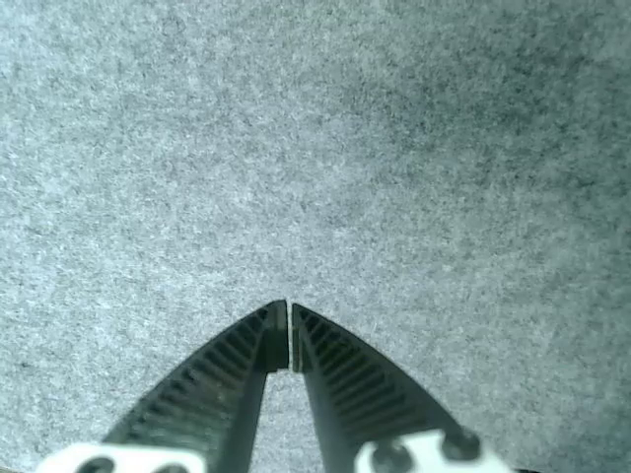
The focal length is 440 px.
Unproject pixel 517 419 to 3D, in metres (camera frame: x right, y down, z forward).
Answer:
(0.105, 0.094, 0.231)

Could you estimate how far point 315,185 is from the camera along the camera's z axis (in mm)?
209

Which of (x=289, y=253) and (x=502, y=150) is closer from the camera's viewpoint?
(x=502, y=150)

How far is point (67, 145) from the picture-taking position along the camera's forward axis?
21.5cm

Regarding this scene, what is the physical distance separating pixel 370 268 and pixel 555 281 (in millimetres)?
87

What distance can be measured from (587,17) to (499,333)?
14.4 cm

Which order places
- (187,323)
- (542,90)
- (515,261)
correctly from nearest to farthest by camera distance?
(542,90) → (515,261) → (187,323)

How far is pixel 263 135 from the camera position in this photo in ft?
0.674

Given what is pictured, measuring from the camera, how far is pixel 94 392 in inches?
9.91

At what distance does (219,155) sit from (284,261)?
60 mm

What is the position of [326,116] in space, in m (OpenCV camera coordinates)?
(0.006, -0.055, 0.201)

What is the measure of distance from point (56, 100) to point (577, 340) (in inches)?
10.82

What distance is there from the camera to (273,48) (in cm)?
19.5

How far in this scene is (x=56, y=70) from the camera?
206 millimetres

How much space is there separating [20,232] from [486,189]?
0.761 feet

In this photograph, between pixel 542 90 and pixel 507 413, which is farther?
pixel 507 413

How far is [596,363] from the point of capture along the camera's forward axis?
22.1 cm

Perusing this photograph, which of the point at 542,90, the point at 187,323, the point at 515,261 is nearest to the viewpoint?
the point at 542,90

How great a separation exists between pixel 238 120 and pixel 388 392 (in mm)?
149

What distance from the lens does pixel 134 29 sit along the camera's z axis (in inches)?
7.79

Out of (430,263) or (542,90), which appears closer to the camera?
(542,90)

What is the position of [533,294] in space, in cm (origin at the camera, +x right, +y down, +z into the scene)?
(10.5, 2.7, 21.4)

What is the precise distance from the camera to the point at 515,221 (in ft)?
0.676
